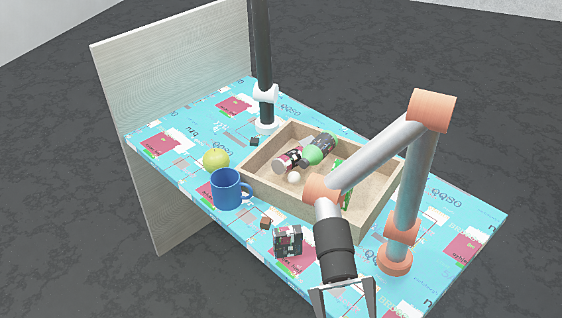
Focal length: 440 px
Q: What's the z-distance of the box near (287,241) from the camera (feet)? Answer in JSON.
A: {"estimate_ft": 3.5}
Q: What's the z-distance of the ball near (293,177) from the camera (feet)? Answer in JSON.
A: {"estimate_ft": 4.2}
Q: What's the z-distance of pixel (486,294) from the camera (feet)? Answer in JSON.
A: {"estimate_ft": 5.8}
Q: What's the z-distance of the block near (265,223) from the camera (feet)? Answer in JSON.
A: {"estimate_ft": 3.8}
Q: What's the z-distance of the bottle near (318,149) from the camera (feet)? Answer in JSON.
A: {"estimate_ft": 4.1}
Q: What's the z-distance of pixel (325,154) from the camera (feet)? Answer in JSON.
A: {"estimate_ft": 4.2}
